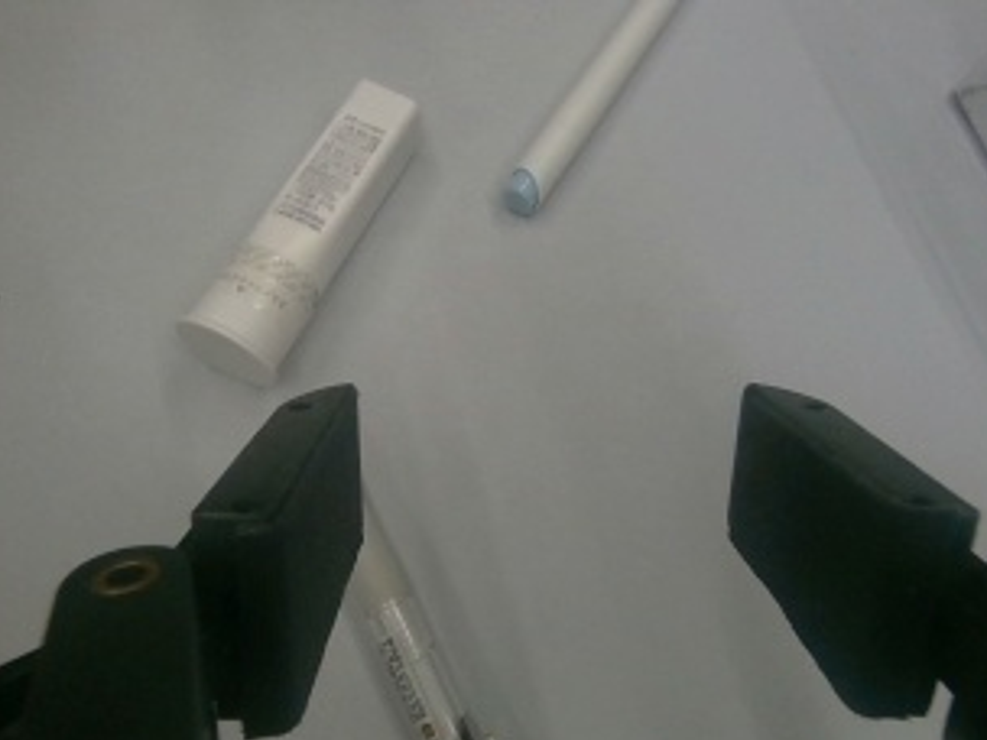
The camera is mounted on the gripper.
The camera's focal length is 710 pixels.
Set the gripper width for the small white tube @ column 241, row 329: how wide is it?
Around 2.2 cm

the depth at the white pen @ column 420, row 666?
Around 15.6 cm

